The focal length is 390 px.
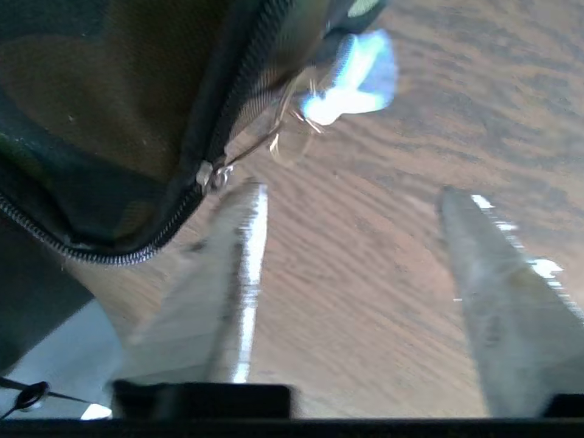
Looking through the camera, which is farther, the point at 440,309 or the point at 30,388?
the point at 30,388

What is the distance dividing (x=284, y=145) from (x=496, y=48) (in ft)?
0.483

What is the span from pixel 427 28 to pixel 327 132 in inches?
3.49

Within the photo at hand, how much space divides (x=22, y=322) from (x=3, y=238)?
0.110 meters

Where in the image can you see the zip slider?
[207,175]

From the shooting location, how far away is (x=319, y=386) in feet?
1.588

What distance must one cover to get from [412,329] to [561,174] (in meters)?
0.187

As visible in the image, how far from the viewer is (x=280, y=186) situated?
31.0 cm

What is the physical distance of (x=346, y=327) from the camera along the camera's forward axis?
1.265 ft

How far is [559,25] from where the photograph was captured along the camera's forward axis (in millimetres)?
175

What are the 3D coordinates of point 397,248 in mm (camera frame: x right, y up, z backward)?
(81, -23, -295)

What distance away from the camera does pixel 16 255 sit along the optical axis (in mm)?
460

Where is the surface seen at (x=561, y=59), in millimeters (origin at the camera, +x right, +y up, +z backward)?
(132, 78, -182)

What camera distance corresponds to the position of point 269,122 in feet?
0.912

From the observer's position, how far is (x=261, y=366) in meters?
0.517

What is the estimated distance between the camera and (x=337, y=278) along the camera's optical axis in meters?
0.346

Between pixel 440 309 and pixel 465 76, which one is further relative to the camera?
pixel 440 309

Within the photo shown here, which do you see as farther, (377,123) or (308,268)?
(308,268)
